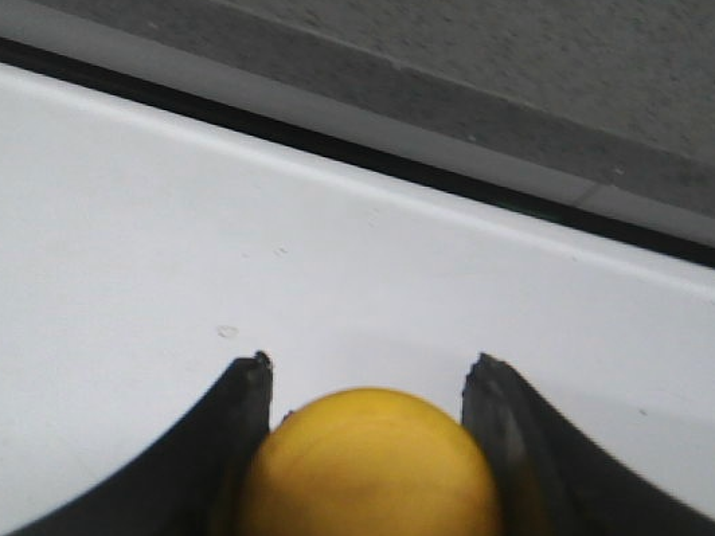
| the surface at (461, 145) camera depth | 352 mm |
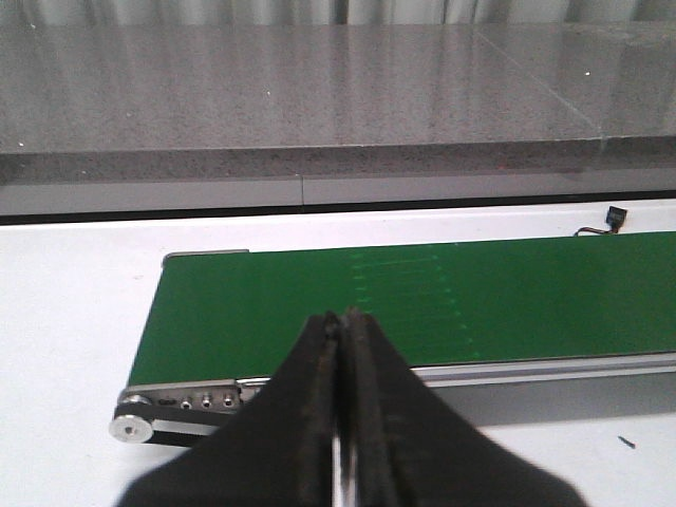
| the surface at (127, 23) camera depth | 1117 mm |
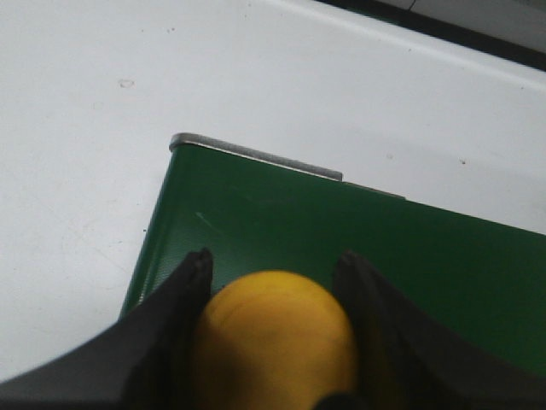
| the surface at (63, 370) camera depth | 66 mm |
